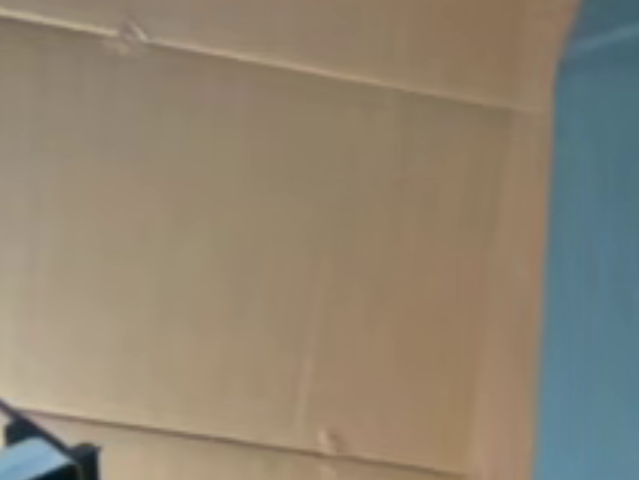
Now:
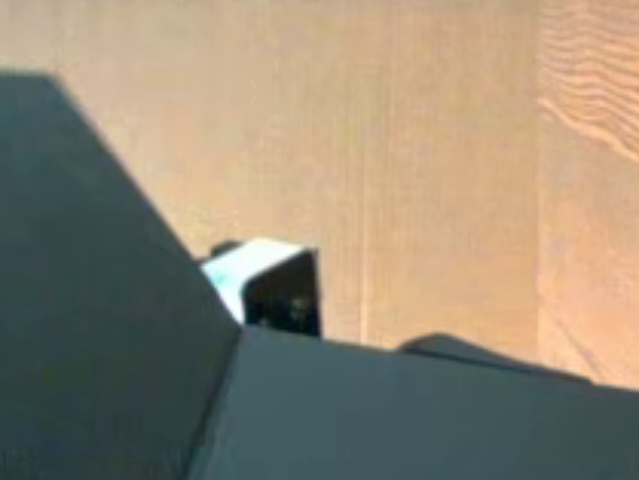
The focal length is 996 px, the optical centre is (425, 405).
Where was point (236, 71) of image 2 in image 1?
[210, 144]
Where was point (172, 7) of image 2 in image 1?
[156, 75]
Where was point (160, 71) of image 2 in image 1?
[136, 133]
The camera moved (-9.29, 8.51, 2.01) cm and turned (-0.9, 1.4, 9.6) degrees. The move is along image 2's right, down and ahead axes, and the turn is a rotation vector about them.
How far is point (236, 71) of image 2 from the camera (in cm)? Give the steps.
Match in image 1: (210, 144)
Lens distortion: small
Without the rotation = (210, 144) rotated by (0.9, -1.4, -9.6) degrees = (141, 168)
Shift in y = 168 - 71 = 97 px
Pixels from centre = 168 - 405 = -237 px
Depth = (focal length * move down - pixels from centre * move ahead) / shift = (996 * 8.51 - (-237) * 2.01) / 97 = (8475.96 - (-476.37)) / 97 = 8952.33 / 97 = 92.3 cm
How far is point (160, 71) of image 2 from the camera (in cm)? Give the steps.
Match in image 1: (136, 133)
Lens distortion: small
Without the rotation = (136, 133) rotated by (0.9, -1.4, -9.6) degrees = (65, 169)
Shift in y = 169 - 71 = 98 px
Pixels from centre = 169 - 405 = -236 px
Depth = (focal length * move down - pixels from centre * move ahead) / shift = (996 * 8.51 - (-236) * 2.01) / 98 = (8475.96 - (-474.36)) / 98 = 8950.32 / 98 = 91.3 cm
